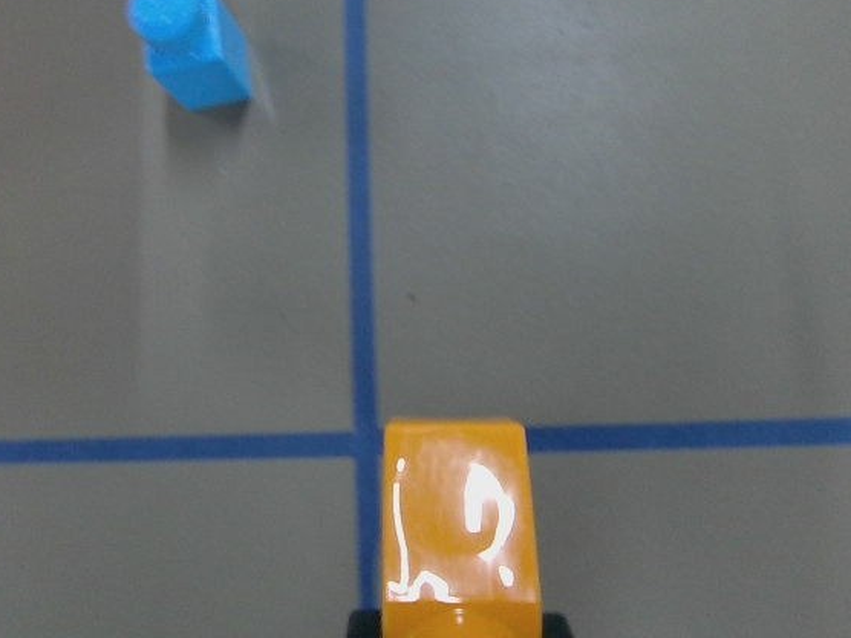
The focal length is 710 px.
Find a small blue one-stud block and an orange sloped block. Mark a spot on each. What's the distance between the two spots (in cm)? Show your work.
Small blue one-stud block: at (195, 48), depth ≈ 27.7 cm
Orange sloped block: at (456, 507), depth ≈ 14.7 cm
Gap in the image plane ≈ 16.4 cm
Depth gap = 27.7 − 14.7 = 13.0 cm
Distance = √(gap in the image plane² + depth gap²) = √(16.4² + 13.0²) = 20.9 cm
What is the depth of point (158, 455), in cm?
29.1
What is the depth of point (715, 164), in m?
0.284
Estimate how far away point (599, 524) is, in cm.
26.5
